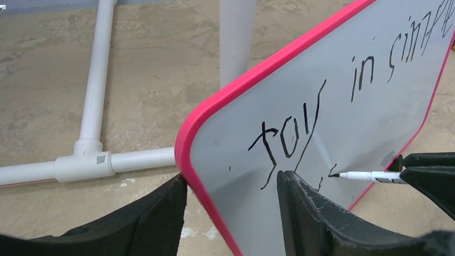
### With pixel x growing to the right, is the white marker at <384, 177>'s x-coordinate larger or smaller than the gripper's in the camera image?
larger

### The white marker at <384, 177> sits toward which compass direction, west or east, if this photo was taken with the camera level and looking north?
east

